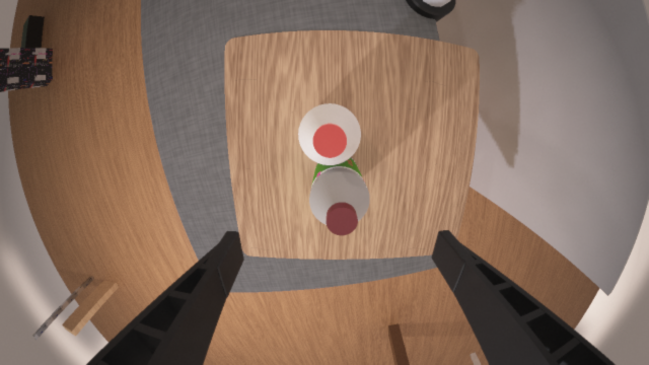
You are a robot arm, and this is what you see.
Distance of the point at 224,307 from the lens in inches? Approximately 61.4 inches.
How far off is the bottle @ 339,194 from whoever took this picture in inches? Roughly 9.4 inches.
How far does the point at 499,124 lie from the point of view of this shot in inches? Roughly 21.9 inches from the viewpoint.
